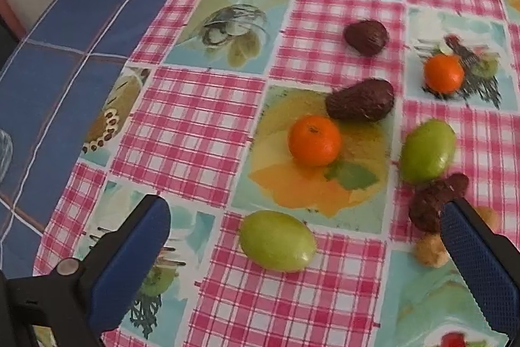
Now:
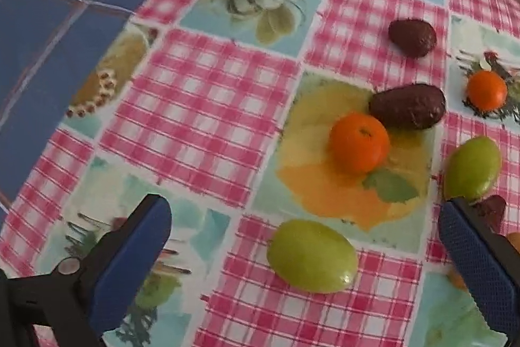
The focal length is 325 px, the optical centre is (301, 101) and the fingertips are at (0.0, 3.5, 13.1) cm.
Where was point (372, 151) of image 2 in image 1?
[322, 146]
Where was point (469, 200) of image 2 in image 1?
[426, 181]
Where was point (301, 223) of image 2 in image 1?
[261, 214]
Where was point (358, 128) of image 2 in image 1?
[307, 128]
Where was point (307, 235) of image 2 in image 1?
[265, 223]
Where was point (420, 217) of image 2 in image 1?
[381, 201]
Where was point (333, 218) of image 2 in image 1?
[299, 208]
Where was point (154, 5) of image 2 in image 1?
[143, 49]
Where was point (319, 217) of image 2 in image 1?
[288, 208]
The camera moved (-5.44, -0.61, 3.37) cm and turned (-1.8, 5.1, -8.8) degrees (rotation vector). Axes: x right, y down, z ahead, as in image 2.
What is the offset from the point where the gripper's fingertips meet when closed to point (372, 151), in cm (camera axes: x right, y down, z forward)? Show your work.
Same point in image 1: (322, 146)
Lens distortion: small
With the camera's turn undone = (322, 146) rotated by (1.8, -5.1, 8.8) degrees = (287, 136)
Parallax in x = 287 − 372 = -85 px
Pixels from centre = 287 − 301 = -14 px
Depth = (focal length × move right − pixels from centre × move ahead) ÷ parallax = (325 × (-5.44) − (-14) × 3.37) ÷ (-85) = (-1768 − (-47.18)) ÷ (-85) = -1720.82 ÷ (-85) = 20.2 cm
Right of the camera = (x − centre x) × depth ÷ focal length = (372 − 301) × 20.2 ÷ 325 = 4.4 cm
Down from the camera = (y − centre y) × depth ÷ focal length = (151 − 101) × 20.2 ÷ 325 = 3.1 cm
From the fingertips = (right, down, depth) − fingertips = (4.4, 3.1, 20.2) − (0.0, 3.5, 13.1) = (4.4, -0.4, 7.1) cm
Between the fingers? no
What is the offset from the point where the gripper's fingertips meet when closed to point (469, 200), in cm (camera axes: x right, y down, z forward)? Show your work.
Same point in image 1: (426, 181)
Lens distortion: too large to triangulate
Depth ≈ 19.6 cm
Right of the camera ≈ 11.6 cm
Down from the camera ≈ 6.8 cm
From the fingertips = (right, down, depth) − fingertips = (11.6, 6.8, 19.6) − (0.0, 3.5, 13.1) = (11.6, 3.3, 6.5) cm
Between the fingers? no
